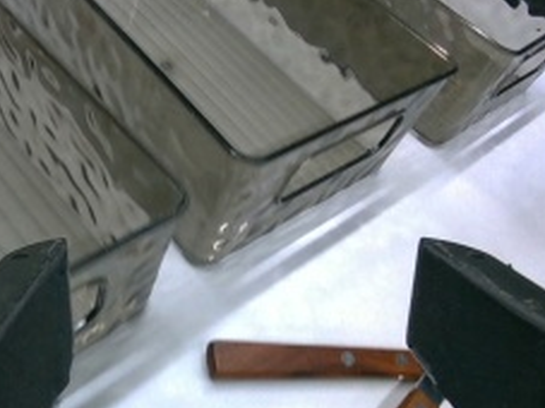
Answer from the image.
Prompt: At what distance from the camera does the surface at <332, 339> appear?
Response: 246 mm.

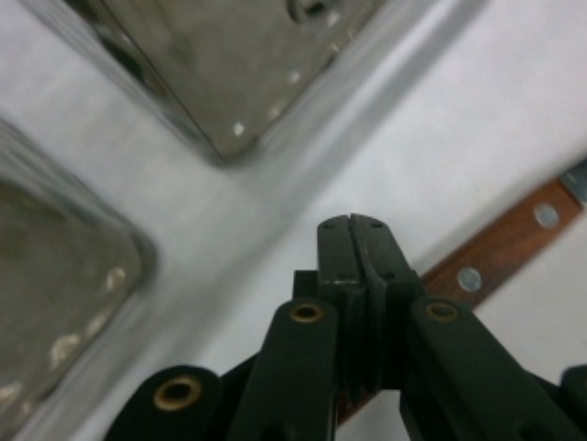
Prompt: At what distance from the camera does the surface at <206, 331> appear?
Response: 112 mm.

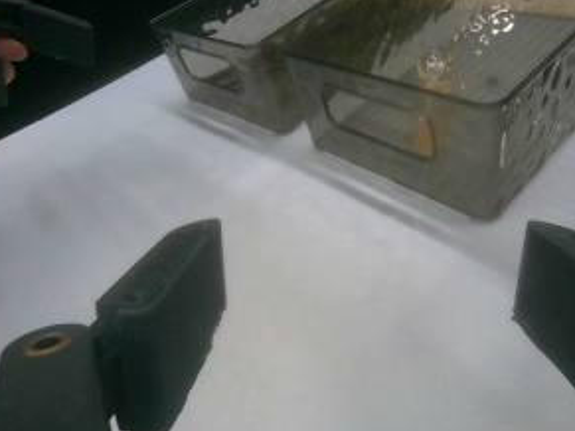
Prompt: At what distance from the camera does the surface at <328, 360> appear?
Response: 202 mm.

